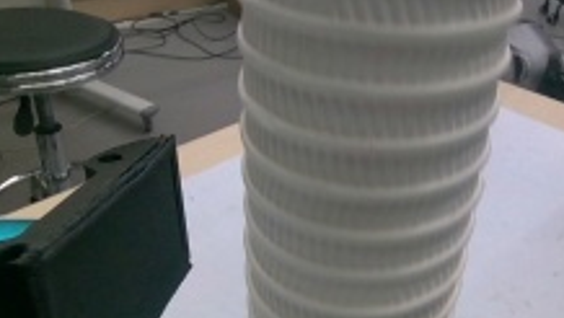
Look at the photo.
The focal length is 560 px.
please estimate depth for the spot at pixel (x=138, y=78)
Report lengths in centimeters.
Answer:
Close to 221.4 centimeters.
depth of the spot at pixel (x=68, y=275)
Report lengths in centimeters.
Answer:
Somewhere near 7.4 centimeters.
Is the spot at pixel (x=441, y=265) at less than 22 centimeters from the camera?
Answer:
Yes
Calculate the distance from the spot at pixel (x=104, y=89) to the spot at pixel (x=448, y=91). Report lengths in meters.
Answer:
My estimate is 1.942 meters.
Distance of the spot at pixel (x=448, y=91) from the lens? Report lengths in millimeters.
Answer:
It's about 133 millimeters away.
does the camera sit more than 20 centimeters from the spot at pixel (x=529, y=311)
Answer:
Yes
